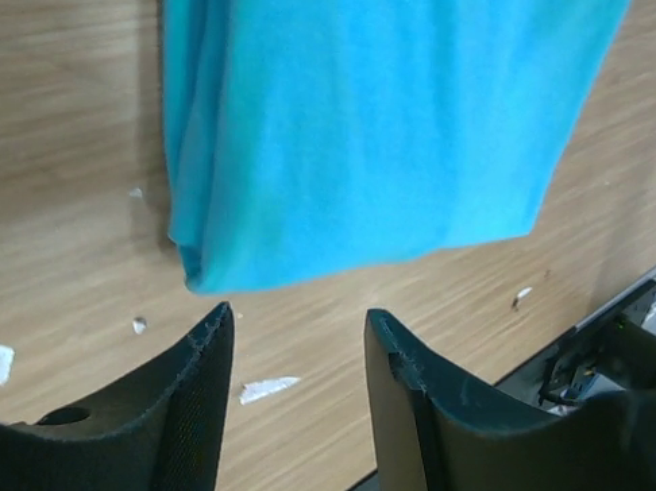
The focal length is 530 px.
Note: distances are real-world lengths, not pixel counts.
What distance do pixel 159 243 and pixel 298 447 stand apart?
17.1 centimetres

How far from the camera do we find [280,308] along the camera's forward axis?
24.1 cm

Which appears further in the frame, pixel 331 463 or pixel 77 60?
pixel 331 463

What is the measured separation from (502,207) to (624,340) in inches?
14.16

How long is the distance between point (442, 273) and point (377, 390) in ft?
0.684

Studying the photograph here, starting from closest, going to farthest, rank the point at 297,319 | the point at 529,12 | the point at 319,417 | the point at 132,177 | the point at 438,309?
1. the point at 132,177
2. the point at 529,12
3. the point at 297,319
4. the point at 319,417
5. the point at 438,309

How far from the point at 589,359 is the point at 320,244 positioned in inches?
17.75

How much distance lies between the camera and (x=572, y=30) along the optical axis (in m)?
0.235

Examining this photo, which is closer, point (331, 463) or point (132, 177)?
point (132, 177)

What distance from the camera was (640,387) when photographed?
0.507 metres

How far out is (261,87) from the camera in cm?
15.1

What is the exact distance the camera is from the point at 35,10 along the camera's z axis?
13.4 centimetres

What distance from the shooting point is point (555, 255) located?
407 millimetres

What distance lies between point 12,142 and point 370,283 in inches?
7.01

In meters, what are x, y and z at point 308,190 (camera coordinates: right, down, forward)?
(-0.006, -0.018, 0.173)

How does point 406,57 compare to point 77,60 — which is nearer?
point 77,60

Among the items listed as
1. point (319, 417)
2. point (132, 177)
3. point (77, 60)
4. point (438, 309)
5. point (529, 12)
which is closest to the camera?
point (77, 60)

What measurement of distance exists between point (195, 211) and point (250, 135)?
0.102 feet

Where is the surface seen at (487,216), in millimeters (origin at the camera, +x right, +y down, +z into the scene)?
(75, -14, 251)

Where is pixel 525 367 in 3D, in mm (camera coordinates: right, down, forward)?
(175, 108, 472)

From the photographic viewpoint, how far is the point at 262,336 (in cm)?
24.2

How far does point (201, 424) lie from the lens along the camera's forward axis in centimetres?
9.5

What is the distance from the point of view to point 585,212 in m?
0.407
